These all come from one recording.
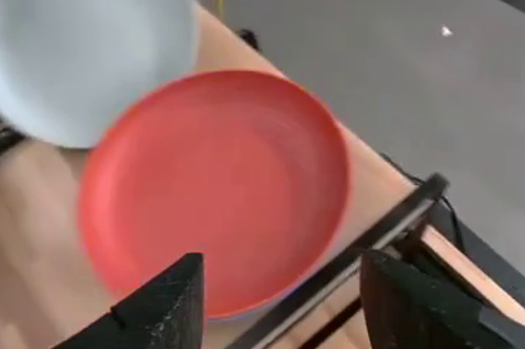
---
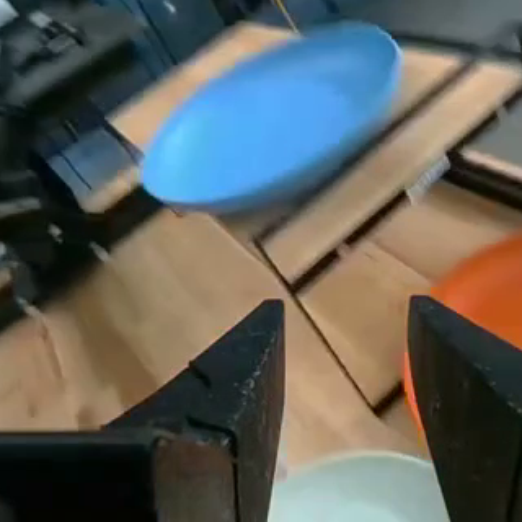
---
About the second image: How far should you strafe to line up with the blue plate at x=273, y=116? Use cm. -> Best guess: 2.9cm to the left.
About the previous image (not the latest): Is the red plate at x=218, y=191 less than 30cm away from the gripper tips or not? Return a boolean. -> True
